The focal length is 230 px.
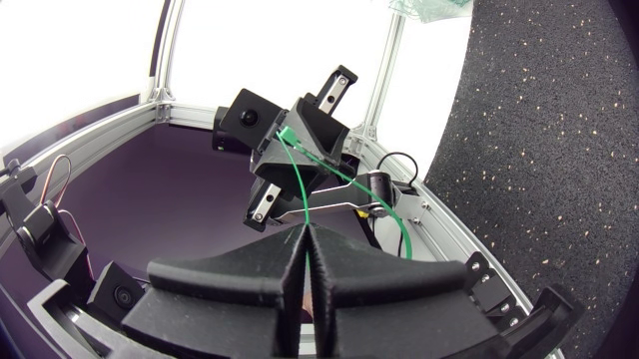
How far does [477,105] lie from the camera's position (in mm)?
325

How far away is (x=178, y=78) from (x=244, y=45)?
25.7 cm

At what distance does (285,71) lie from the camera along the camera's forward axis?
701 millimetres

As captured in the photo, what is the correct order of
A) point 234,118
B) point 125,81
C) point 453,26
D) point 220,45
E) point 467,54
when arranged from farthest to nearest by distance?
point 220,45 → point 125,81 → point 453,26 → point 467,54 → point 234,118

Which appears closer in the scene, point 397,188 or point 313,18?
point 397,188

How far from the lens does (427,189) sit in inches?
17.45

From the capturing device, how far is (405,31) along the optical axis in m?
0.606

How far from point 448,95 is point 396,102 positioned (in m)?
0.233

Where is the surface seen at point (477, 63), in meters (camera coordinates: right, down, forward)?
(0.327, -0.205, 0.318)

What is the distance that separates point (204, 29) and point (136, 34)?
0.243 meters

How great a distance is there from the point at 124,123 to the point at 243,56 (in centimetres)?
42.8

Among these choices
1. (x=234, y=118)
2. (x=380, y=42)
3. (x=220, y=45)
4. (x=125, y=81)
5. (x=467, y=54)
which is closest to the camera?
(x=234, y=118)

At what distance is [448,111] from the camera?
42.0 cm

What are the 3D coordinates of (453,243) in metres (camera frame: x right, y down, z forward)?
(0.247, 0.130, 0.319)

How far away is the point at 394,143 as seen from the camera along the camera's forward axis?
2.082ft

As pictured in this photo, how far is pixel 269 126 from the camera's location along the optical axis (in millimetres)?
207

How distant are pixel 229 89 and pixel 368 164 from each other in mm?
522

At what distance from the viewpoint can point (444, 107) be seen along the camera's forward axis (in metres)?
0.435

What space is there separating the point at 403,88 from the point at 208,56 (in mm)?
639

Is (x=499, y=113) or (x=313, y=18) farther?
(x=313, y=18)

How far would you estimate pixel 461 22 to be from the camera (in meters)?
0.358

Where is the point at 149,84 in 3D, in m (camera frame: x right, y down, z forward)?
(-0.531, -0.277, 0.573)
